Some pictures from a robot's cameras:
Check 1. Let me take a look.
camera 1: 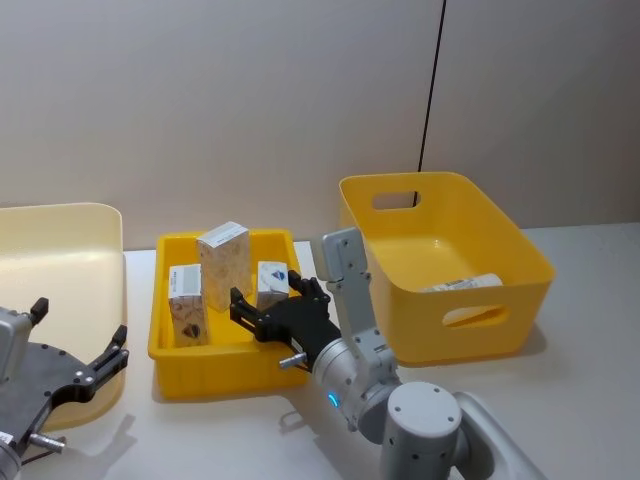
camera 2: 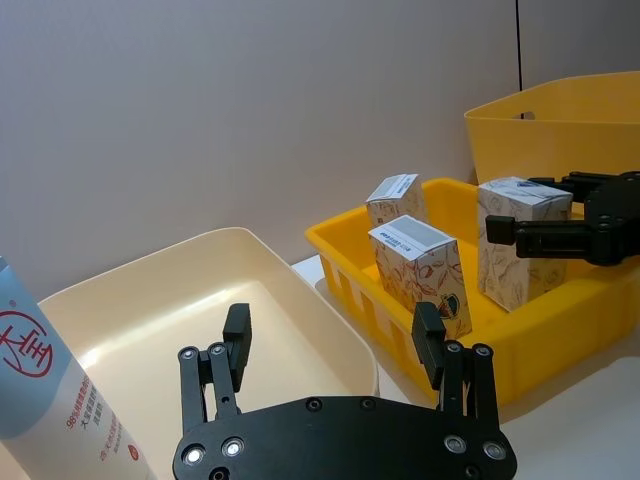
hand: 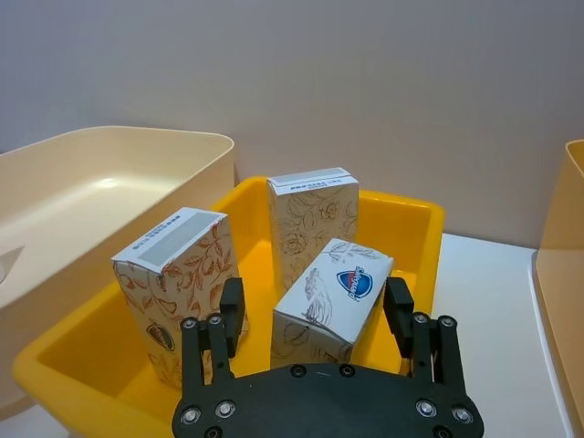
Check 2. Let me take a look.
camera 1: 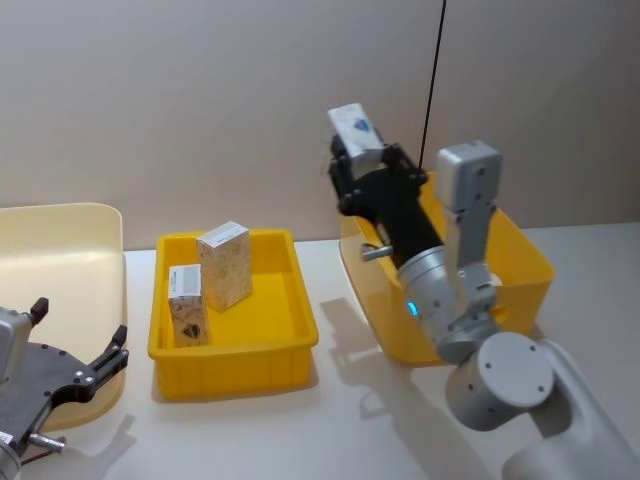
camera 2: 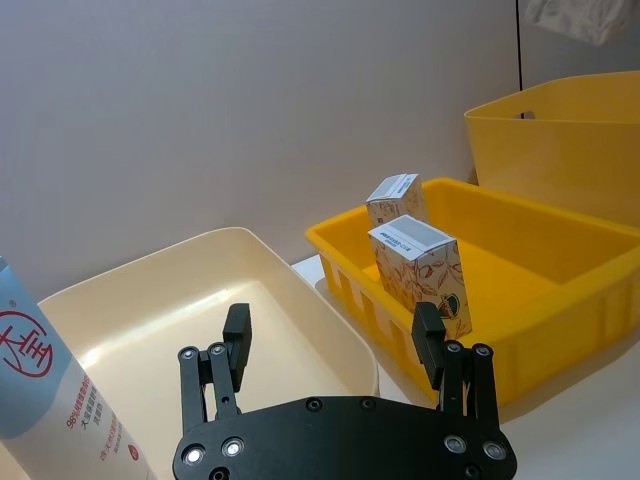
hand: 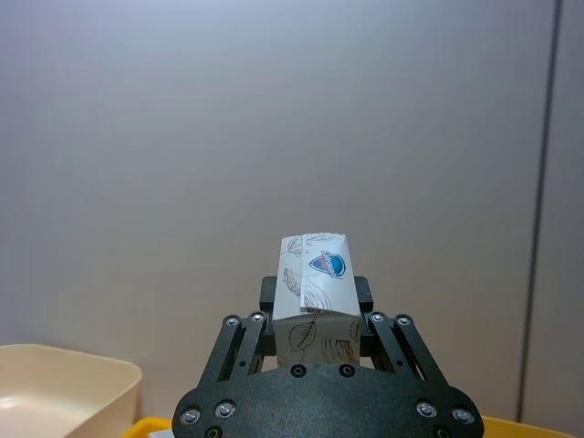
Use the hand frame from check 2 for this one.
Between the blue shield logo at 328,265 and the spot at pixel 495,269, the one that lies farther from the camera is the spot at pixel 495,269.
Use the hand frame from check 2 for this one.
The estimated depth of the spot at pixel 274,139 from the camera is 442 millimeters.
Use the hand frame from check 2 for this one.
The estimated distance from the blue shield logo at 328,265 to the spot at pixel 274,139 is 305 millimeters.
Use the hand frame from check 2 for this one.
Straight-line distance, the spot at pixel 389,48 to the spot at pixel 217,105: 219 millimeters.
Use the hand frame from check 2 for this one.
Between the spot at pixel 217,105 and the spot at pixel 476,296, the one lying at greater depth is the spot at pixel 217,105.
